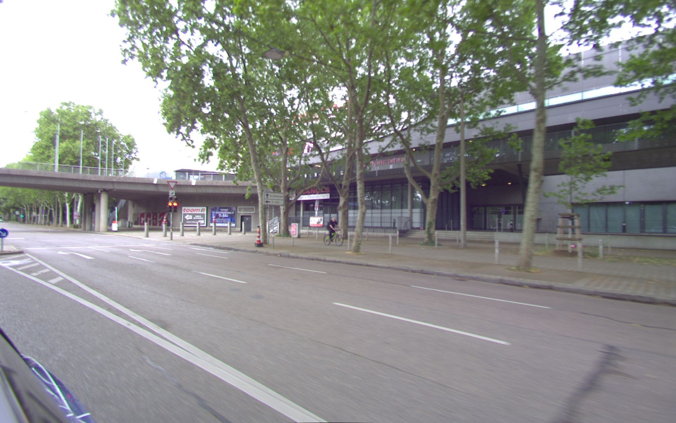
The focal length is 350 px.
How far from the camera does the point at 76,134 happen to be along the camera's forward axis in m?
55.8

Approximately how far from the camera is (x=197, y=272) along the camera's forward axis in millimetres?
11501

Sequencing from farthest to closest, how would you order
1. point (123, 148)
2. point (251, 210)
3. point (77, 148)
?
point (123, 148) > point (77, 148) > point (251, 210)

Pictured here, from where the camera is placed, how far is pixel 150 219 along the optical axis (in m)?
56.7

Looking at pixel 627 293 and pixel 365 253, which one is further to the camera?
pixel 365 253

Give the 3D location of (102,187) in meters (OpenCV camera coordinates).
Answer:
(-27.90, -2.75, 42.68)

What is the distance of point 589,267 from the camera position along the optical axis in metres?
12.9

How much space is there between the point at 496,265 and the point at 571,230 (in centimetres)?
556

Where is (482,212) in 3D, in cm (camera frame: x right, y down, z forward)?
(1592, 25, 3723)

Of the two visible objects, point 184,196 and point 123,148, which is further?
point 123,148

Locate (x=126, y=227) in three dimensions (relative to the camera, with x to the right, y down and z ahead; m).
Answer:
(-36.88, 2.97, 62.87)

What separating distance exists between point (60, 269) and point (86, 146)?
55.7 meters

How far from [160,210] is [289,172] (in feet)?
94.4

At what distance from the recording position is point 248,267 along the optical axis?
13.1m

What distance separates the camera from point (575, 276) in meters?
10.9

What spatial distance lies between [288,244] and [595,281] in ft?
61.2

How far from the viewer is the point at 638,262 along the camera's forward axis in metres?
14.4

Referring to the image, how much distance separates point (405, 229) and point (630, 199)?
18.4 metres

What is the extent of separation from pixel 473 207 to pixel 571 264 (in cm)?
2521

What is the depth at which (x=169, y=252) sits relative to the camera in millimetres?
19727

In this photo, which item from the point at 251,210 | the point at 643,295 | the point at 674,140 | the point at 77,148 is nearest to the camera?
the point at 643,295

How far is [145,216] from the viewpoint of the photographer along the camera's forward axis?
192ft

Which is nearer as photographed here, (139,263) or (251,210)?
(139,263)
